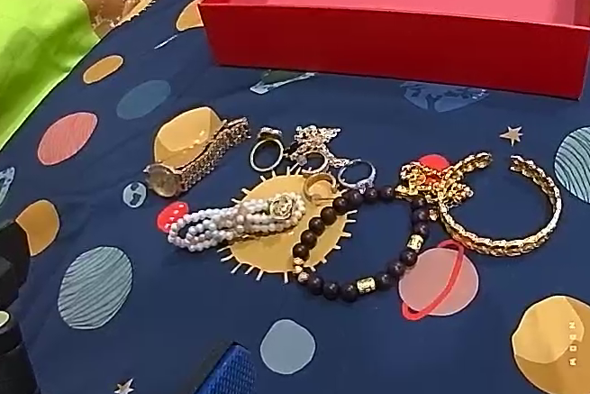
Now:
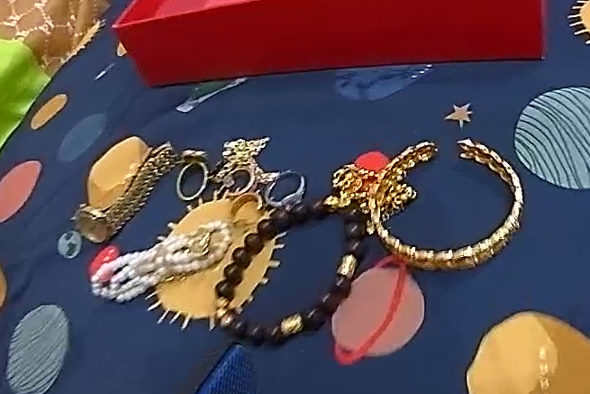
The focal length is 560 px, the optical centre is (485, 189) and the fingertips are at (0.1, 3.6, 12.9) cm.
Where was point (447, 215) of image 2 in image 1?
[498, 213]
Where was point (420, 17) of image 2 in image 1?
[486, 49]
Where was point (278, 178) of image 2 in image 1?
[350, 164]
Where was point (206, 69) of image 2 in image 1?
[277, 59]
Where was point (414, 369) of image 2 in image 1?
[468, 329]
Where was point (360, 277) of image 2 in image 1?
[425, 253]
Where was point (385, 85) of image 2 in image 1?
[448, 101]
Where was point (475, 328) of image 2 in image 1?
[519, 303]
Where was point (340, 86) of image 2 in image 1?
[410, 95]
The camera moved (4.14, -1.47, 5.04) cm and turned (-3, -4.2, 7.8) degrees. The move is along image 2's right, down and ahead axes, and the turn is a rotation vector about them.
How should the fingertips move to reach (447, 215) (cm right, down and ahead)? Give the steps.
Match in image 1: (498, 213)
Lens distortion: small
Without the rotation = (498, 213) rotated by (3, 4.2, -7.8) degrees = (540, 179)
Disparity in x = 540 - 447 = 93 px
Pixels from centre = 540 - 485 = 55 px
Depth = (focal length · move right - pixels from centre · move ahead) / disparity = (560 · 4.14 - 55 · 5.04) / 93 = (2318.4 - 277.2) / 93 = 2041.2 / 93 = 21.9 cm
Right of the camera = (x - centre x) · depth / focal length = (447 - 485) · 21.9 / 560 = -1.5 cm
Down from the camera = (y - centre y) · depth / focal length = (215 - 189) · 21.9 / 560 = 1.0 cm
Offset = (right, down, depth) - fingertips = (-1.5, 1.0, 21.9) - (0.1, 3.6, 12.9) = (-1.6, -2.6, 9.0) cm
Is that point where the fingertips would close? no
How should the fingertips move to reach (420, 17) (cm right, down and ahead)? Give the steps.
Match in image 1: (486, 49)
Lens distortion: small
Without the rotation = (486, 49) rotated by (3, 4.2, -7.8) degrees = (506, 16)
Disparity in x = 506 - 420 = 86 px
Pixels from centre = 506 - 485 = 21 px
Depth = (focal length · move right - pixels from centre · move ahead) / disparity = (560 · 4.14 - 21 · 5.04) / 86 = (2318.4 - 105.84) / 86 = 2212.56 / 86 = 25.7 cm
Right of the camera ≈ -3.1 cm
Down from the camera ≈ -8.2 cm
Offset = (right, down, depth) - fingertips = (-3.1, -8.2, 25.7) - (0.1, 3.6, 12.9) = (-3.2, -11.8, 12.8) cm
Is that point where the fingertips would close? no
